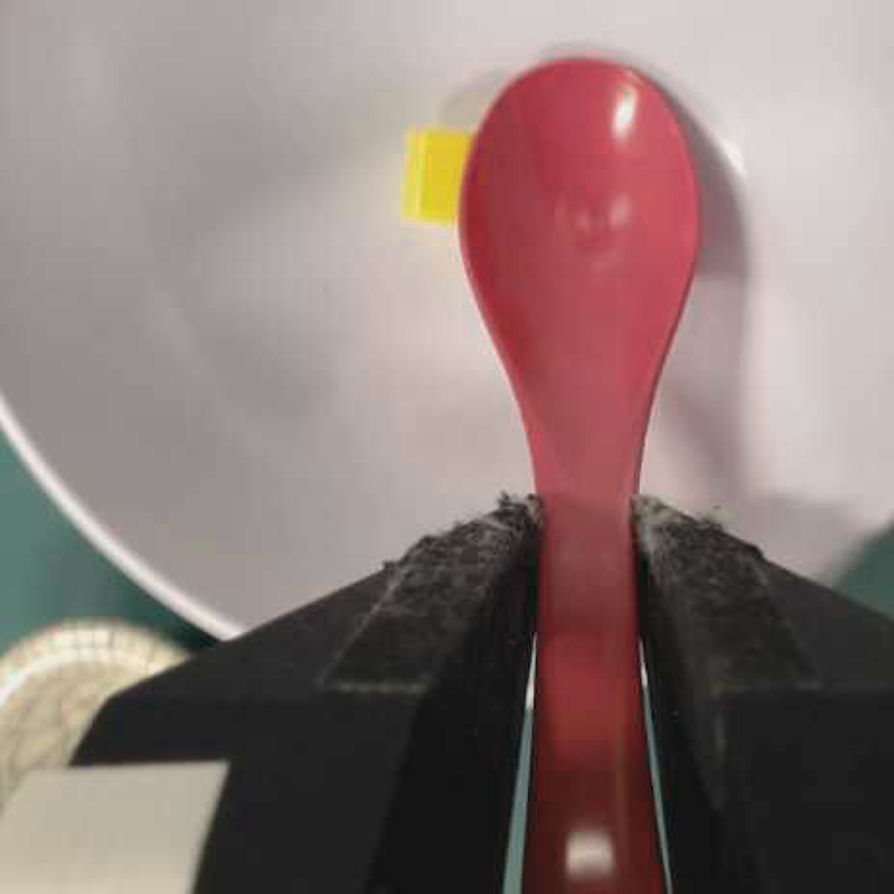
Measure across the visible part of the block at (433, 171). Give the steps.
Real size ≈ 1.7 cm
Endpoints: (425, 222), (441, 127)
Size in the image = √((441 − 425)² + (222 − 127)²) = 96 px
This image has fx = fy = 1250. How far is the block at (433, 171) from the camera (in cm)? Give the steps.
Depth = focal length × real size ÷ size in the image = 1250 × 1.7 ÷ 96 = 22.1 cm
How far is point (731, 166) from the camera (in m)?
0.219
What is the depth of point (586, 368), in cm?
17.3
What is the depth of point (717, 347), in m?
0.219
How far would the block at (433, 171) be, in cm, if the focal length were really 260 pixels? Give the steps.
Depth = focal length × real size ÷ size in the image = 260 × 1.7 ÷ 96 = 4.6 cm
